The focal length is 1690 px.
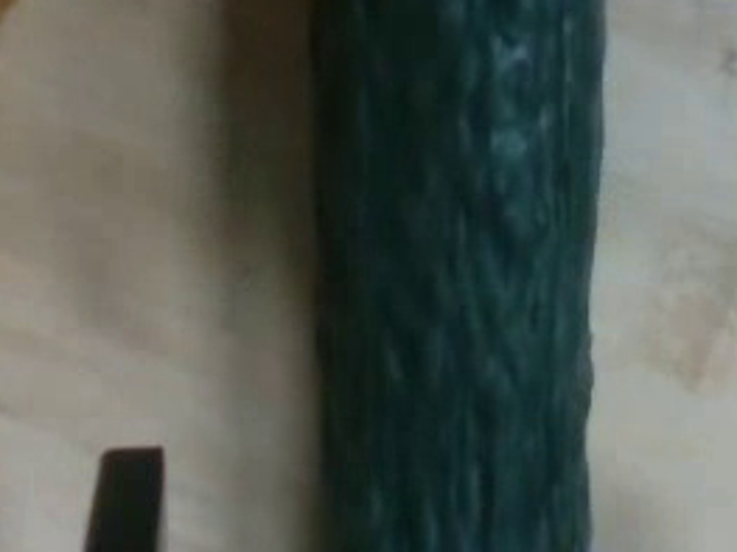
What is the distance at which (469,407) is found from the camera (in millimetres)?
205

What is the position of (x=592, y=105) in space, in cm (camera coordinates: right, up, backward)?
(2.8, 2.1, -21.3)

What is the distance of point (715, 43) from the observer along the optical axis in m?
0.24

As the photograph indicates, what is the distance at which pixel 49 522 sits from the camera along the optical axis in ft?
0.77

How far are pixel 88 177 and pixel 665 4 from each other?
0.09 m

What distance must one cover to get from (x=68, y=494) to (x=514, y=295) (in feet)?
0.23

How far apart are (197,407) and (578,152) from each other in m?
0.07

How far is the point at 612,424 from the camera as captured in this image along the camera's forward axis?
0.24m

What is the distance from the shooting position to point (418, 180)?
20.4 centimetres

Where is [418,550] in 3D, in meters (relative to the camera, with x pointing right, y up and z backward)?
(0.006, -0.033, -0.205)

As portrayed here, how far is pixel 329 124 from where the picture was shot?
21.1 centimetres

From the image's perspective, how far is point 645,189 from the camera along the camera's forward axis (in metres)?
0.24

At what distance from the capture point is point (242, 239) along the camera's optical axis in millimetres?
236

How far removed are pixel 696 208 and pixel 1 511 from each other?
105 millimetres

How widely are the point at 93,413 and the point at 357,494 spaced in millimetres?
45

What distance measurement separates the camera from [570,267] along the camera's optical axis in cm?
21.0

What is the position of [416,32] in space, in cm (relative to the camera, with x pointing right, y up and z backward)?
(0.6, 2.9, -20.4)
